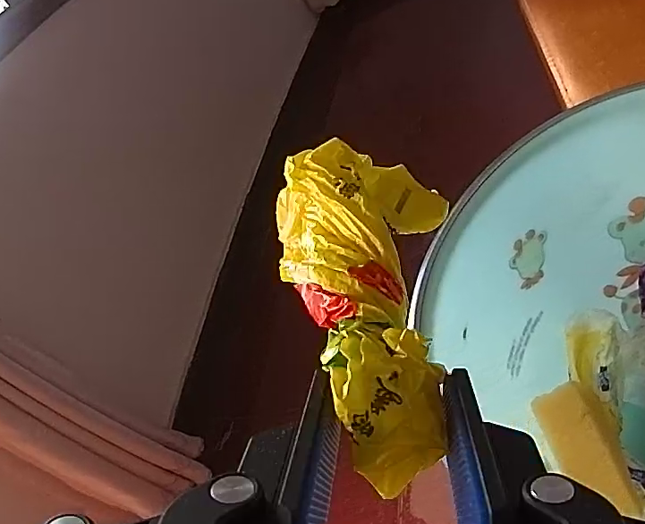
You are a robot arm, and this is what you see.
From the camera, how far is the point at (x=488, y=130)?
51.6 inches
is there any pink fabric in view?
yes, at the lower left
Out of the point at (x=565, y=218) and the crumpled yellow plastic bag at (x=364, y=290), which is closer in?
the crumpled yellow plastic bag
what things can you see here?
a crumpled yellow plastic bag between gripper jaws, a round light blue surface with cartoon animals, a yellow sponge-like block, pink fabric and a pale wall.
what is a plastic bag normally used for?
holding or carrying things
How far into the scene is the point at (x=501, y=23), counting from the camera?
63.5 inches
